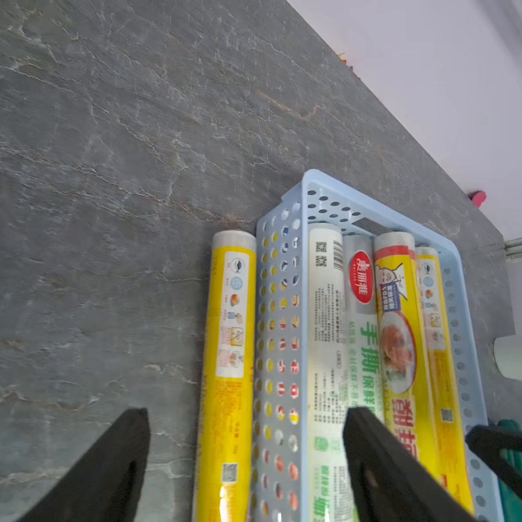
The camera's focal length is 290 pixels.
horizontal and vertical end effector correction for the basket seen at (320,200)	right by 7.4 cm / up by 1.0 cm
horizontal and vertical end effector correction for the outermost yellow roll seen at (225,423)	left by 1.1 cm / down by 9.7 cm
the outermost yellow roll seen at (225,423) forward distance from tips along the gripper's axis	6.9 cm
